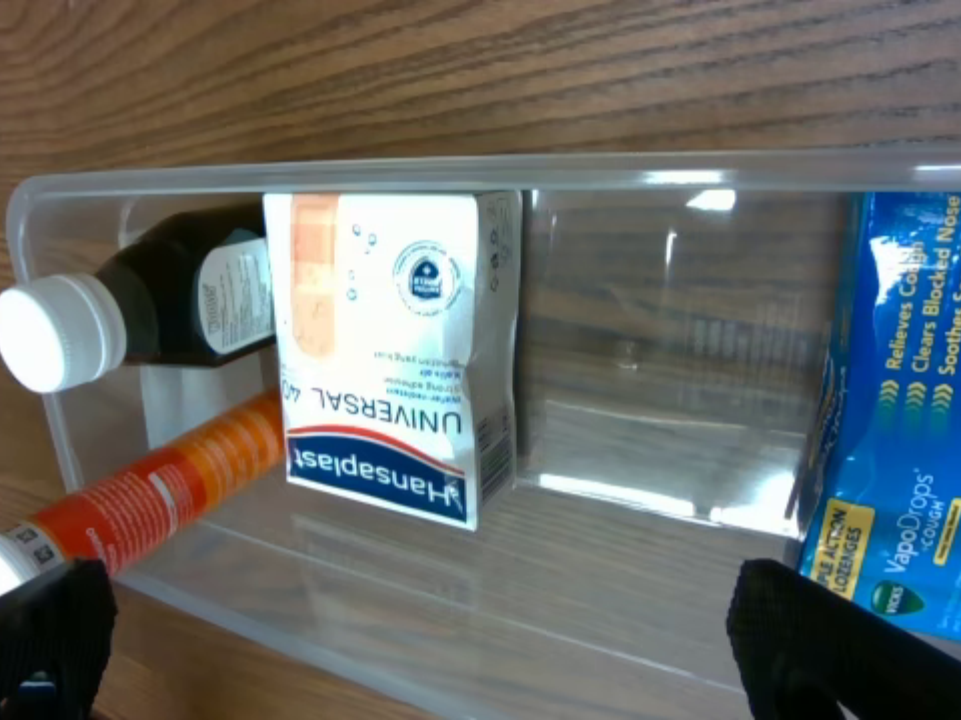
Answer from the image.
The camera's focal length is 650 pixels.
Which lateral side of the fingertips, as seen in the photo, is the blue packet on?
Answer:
right
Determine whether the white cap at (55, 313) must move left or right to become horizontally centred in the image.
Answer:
right
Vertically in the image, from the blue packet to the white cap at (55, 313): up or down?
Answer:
up
